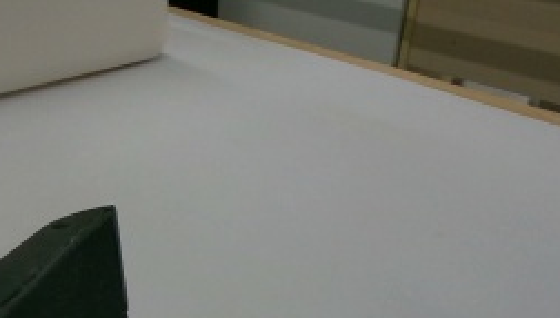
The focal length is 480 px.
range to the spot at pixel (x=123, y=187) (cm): 27.6
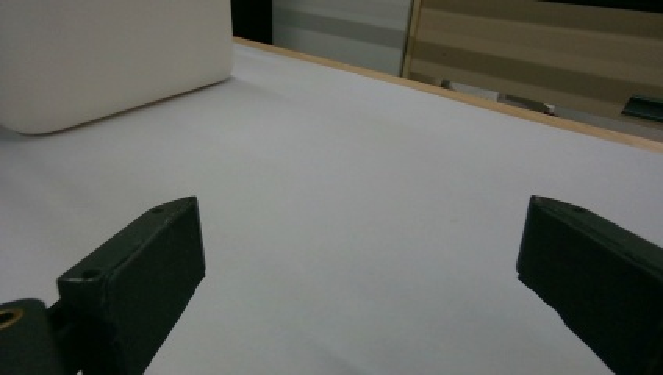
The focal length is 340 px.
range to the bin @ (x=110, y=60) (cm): 30.5
